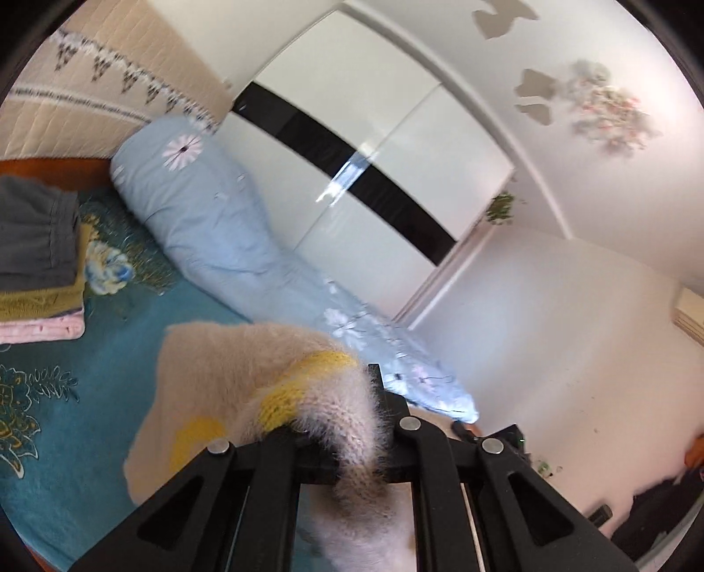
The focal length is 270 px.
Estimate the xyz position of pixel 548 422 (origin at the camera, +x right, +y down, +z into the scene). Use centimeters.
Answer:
(161.9, 97.8, 161.7)

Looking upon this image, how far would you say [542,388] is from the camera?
1831 mm

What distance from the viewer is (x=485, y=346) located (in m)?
2.64

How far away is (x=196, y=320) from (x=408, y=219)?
1.75 metres

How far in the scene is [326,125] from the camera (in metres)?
1.59

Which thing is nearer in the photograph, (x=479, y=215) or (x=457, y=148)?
(x=457, y=148)

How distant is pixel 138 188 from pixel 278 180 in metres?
1.21

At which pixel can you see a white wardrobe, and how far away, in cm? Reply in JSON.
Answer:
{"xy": [387, 154], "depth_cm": 173.7}

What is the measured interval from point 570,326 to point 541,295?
51.3 centimetres

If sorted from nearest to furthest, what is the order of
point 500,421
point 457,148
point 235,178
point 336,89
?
point 235,178 < point 336,89 < point 457,148 < point 500,421

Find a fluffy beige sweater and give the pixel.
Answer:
[219, 378]

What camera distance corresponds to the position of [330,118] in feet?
5.17

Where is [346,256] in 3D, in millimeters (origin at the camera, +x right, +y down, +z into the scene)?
(-26, -350, 2024)

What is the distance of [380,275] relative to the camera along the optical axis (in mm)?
2132

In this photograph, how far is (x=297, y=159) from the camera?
166.7cm

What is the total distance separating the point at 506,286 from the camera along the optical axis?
274.2 centimetres

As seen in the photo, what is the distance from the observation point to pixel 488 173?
1.89 m

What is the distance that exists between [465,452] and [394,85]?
2.21 metres

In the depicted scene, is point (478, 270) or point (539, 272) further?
point (478, 270)

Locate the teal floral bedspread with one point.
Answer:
[79,461]

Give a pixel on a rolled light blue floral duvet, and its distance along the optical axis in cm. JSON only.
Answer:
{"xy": [229, 229], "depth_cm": 82.0}
